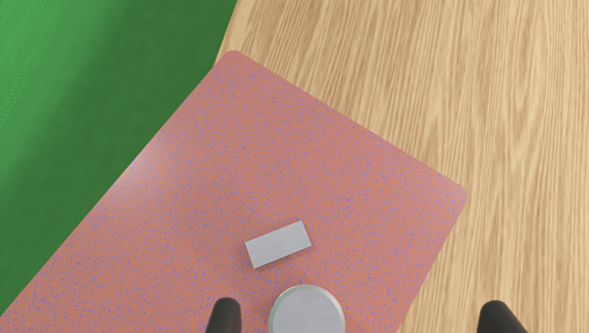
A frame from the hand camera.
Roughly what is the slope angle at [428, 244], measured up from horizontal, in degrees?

~0°

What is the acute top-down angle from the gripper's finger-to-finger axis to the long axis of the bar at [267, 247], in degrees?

~22°

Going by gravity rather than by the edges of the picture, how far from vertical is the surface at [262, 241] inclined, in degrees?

~90°

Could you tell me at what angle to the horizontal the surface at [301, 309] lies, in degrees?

~0°

